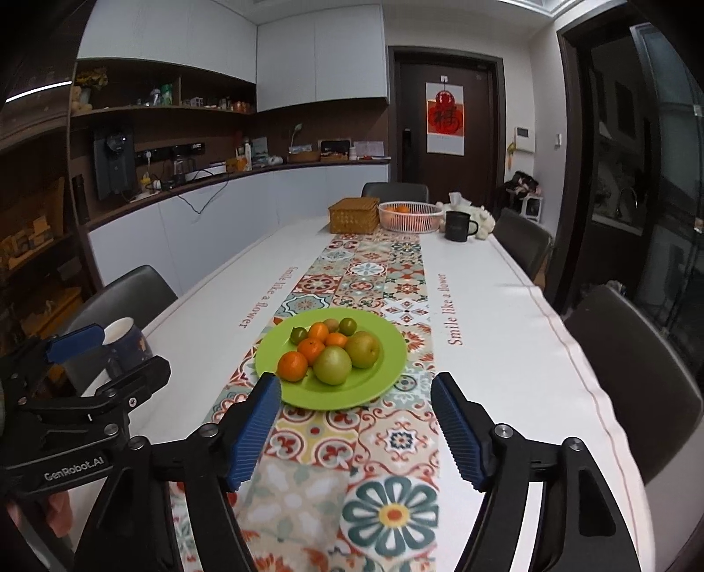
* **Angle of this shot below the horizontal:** 27°
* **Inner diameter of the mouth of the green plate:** 0.19 metres
